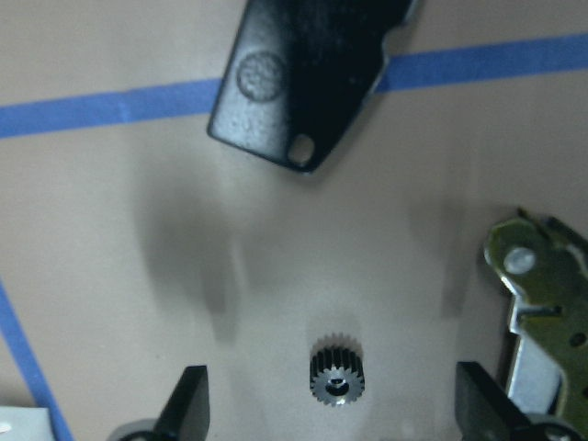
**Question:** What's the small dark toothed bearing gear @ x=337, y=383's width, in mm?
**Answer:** 20 mm.

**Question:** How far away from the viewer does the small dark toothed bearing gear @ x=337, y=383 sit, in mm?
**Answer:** 169 mm.

